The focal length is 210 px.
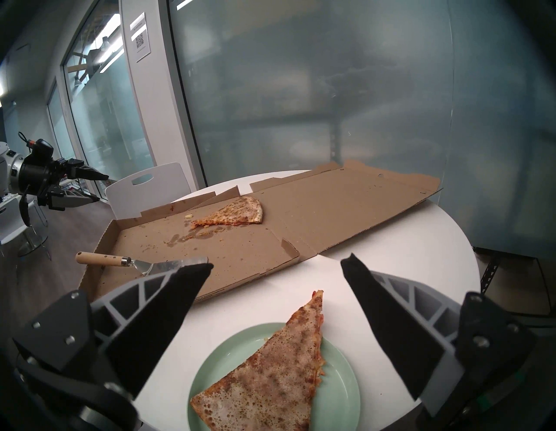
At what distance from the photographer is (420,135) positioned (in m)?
0.701

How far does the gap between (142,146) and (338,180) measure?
1.820 metres

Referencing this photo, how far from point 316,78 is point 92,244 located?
2794mm

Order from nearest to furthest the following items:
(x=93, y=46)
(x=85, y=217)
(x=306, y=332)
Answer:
(x=306, y=332)
(x=93, y=46)
(x=85, y=217)

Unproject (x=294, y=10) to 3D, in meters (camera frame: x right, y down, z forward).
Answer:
(0.077, -0.793, 0.717)

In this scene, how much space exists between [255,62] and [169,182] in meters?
0.788

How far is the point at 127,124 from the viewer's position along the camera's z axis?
5.831 feet

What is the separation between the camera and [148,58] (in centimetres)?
114.6

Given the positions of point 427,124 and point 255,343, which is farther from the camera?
point 427,124

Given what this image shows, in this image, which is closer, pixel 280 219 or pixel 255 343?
pixel 255 343

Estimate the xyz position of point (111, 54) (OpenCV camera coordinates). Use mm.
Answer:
(-1446, -1383, 1482)

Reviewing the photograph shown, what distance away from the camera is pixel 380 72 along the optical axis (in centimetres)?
67.9

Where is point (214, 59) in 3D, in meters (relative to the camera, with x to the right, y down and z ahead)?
(-0.317, -0.786, 1.008)

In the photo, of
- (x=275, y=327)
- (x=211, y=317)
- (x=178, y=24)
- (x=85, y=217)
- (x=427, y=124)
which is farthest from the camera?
(x=85, y=217)

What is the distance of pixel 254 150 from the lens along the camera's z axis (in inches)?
45.17

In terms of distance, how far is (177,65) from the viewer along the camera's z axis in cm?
114.2

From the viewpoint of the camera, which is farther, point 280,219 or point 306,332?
point 280,219

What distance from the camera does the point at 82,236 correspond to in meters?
2.371

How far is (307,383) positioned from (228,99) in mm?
1207

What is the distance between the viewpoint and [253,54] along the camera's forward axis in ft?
2.935

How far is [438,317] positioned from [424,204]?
0.589m

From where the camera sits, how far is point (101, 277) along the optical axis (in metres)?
0.423

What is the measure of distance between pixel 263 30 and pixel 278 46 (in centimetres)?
10.2
